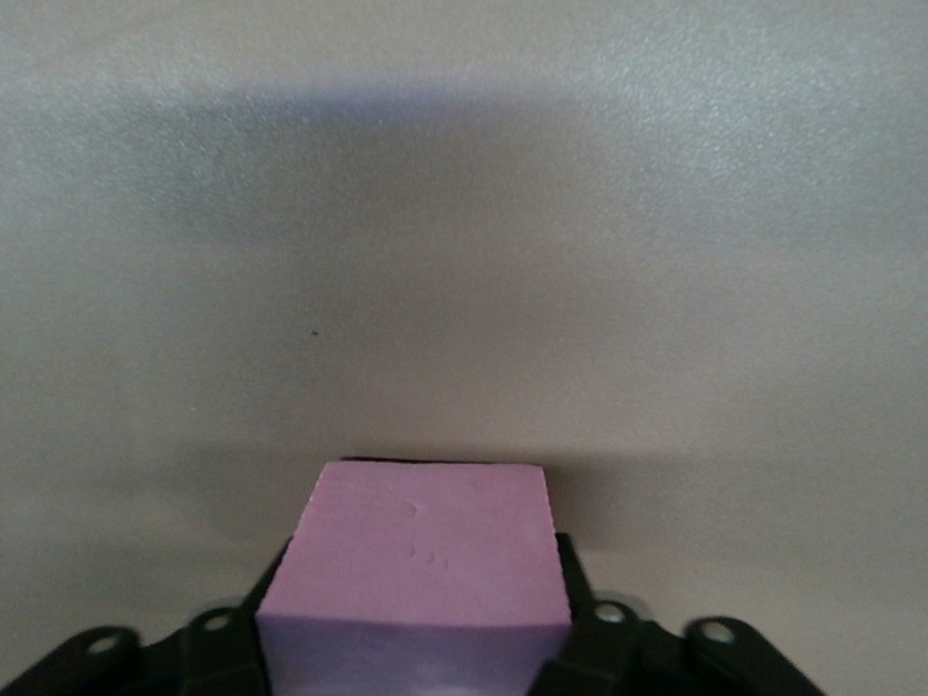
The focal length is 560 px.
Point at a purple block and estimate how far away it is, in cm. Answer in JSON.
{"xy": [416, 586], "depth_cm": 11.7}
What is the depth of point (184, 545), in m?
0.18
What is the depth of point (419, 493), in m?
0.15
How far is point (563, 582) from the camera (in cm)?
12.5
